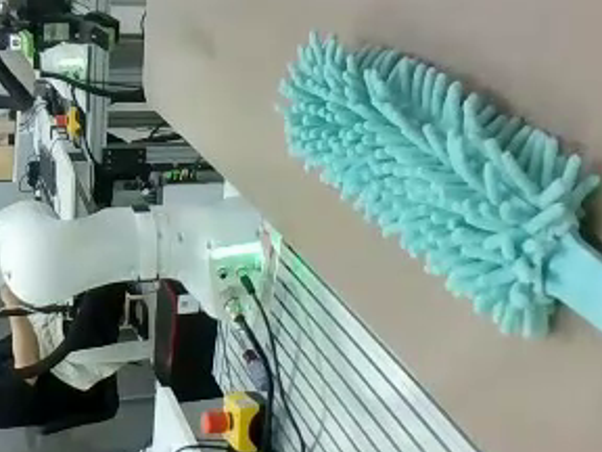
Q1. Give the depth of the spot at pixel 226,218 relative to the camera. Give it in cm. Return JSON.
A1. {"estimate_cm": 111.6}

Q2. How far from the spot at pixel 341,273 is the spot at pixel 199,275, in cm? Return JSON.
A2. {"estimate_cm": 49.4}

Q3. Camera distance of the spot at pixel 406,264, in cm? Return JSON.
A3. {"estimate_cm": 55.1}

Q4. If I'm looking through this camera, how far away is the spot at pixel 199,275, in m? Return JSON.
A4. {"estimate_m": 1.102}

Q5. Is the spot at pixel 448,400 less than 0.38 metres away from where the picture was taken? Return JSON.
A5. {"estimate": false}

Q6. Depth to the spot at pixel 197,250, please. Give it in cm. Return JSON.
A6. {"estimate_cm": 108.7}

